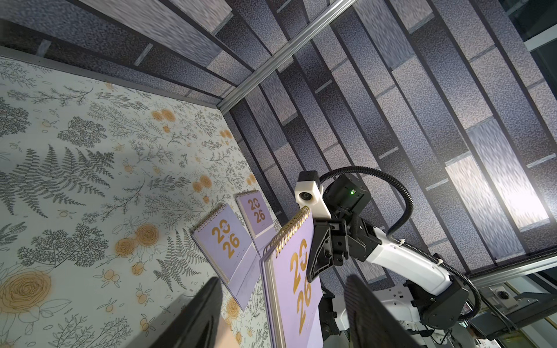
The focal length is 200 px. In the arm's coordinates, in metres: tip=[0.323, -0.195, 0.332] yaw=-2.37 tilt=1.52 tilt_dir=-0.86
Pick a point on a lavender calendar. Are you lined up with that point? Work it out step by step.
Lavender calendar: at (296, 289)
Where the gripper would land if it went straight down: below the image
Error right in the image ≈ 0.088 m
Error up in the image ≈ 0.055 m
Image right, in the arm's axes = (cos(yaw), sin(yaw)) = (cos(-2.37), sin(-2.37)) = (-0.717, -0.697)
Image up, in the arm's axes = (-sin(yaw), cos(yaw)) = (0.697, -0.717)
Move = error right × image right + error up × image up = 0.088 × (-0.717, -0.697) + 0.055 × (0.697, -0.717) = (-0.025, -0.101) m
Target = tip + move = (0.323, -0.195) + (-0.025, -0.101) = (0.298, -0.296) m
Distance to move = √((-0.025)² + (-0.101)²) = 0.104 m
Lined up (within 0.02 m)? 0.104 ≥ 0.02, so no
